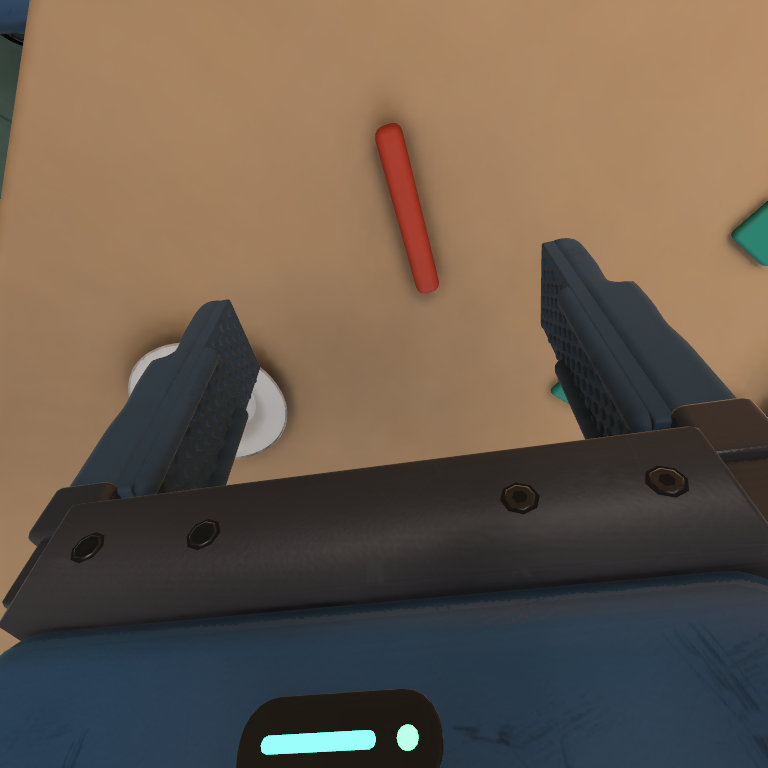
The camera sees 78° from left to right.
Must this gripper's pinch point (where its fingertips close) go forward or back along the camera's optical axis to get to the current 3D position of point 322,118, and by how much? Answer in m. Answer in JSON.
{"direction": "forward", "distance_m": 0.053}

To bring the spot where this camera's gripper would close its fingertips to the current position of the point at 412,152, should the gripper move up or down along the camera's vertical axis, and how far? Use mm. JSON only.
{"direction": "up", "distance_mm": 80}

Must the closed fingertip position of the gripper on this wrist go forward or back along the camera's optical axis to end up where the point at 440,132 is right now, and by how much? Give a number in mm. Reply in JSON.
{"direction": "forward", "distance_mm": 56}

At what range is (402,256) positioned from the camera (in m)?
0.244

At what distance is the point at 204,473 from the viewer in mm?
117

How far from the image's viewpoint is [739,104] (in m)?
0.200

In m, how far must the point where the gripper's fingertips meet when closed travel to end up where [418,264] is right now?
0.091

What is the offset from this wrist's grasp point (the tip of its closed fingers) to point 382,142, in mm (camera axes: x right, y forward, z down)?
(-2, 48, -78)

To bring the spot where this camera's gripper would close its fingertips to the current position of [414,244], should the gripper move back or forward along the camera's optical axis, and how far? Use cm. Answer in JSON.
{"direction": "forward", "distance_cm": 7.5}

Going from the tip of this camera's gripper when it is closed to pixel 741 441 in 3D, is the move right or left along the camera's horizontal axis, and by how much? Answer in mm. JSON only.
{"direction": "right", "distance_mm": 52}

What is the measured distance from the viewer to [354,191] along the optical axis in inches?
8.80

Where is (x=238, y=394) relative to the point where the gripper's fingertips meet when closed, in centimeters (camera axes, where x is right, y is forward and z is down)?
(-4.6, -0.7, 2.7)

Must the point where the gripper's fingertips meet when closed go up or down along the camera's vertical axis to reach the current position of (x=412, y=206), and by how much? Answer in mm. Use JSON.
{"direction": "up", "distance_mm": 57}

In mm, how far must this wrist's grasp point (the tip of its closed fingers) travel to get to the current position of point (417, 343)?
127

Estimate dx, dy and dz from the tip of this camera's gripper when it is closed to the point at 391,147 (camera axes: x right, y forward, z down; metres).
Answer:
(0.002, 0.049, -0.076)

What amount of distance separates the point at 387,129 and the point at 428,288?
0.247ft

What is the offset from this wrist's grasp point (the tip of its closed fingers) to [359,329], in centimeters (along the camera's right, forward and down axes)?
(-1.5, 12.0, -0.8)

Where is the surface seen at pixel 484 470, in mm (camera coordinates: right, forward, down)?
(14, 65, 12)
